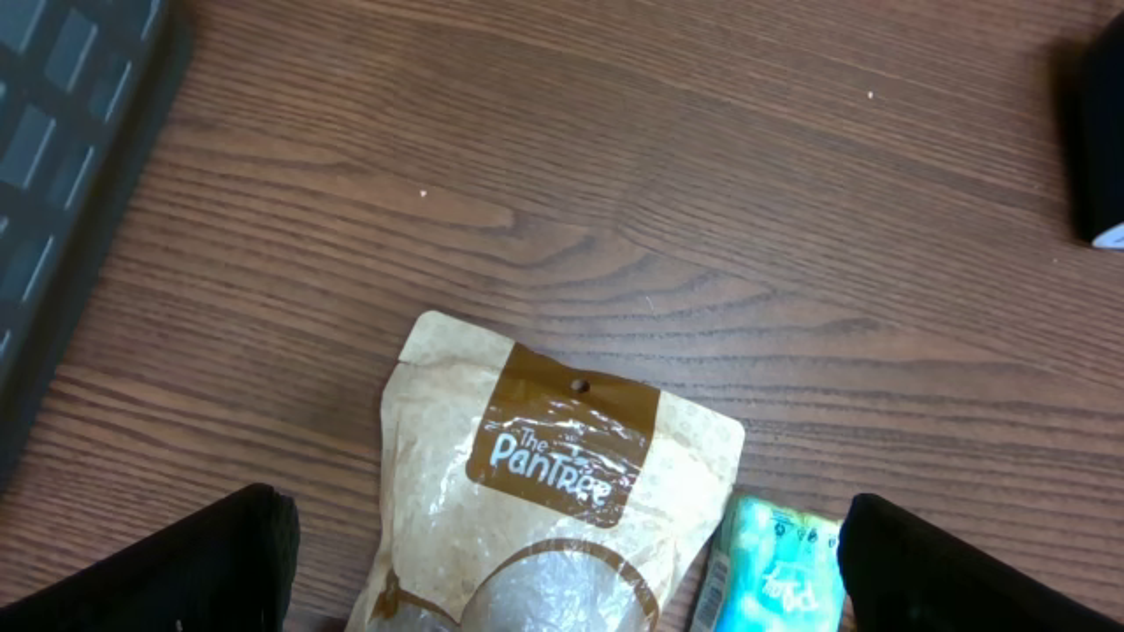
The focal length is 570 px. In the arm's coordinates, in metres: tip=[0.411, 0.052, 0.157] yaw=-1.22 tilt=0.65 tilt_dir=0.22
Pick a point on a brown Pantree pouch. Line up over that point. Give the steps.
Brown Pantree pouch: pixel (559, 467)
Where the gripper would land: (526, 463)
Error right in the image ≈ 0.014 m
Error up in the image ≈ -0.002 m
Image right, in the arm's axes = (cos(yaw), sin(yaw)) = (cos(-1.22), sin(-1.22)) = (0.344, -0.939)
Image up, in the arm's axes = (-sin(yaw), cos(yaw)) = (0.939, 0.344)
Move = error right × image right + error up × image up = 0.014 × (0.344, -0.939) + (-0.002) × (0.939, 0.344) = (0.003, -0.014) m
New position = tip + move = (0.411, 0.052) + (0.003, -0.014) = (0.414, 0.038) m
Length of the move = √(0.003² + (-0.014)²) = 0.014 m
Lined up before the move (within 0.02 m)? 0.014 < 0.02, so yes
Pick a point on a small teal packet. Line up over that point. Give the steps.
Small teal packet: pixel (775, 590)
Where the gripper would land: (526, 463)
Error right in the image ≈ 0.102 m
Error up in the image ≈ -0.050 m
Image right, in the arm's axes = (cos(yaw), sin(yaw)) = (cos(-1.22), sin(-1.22)) = (0.344, -0.939)
Image up, in the arm's axes = (-sin(yaw), cos(yaw)) = (0.939, 0.344)
Move = error right × image right + error up × image up = 0.102 × (0.344, -0.939) + (-0.050) × (0.939, 0.344) = (-0.012, -0.113) m
New position = tip + move = (0.411, 0.052) + (-0.012, -0.113) = (0.399, -0.061) m
Length of the move = √((-0.012)² + (-0.113)²) = 0.114 m
Lined up before the move (within 0.02 m)? 0.114 ≥ 0.02, so no
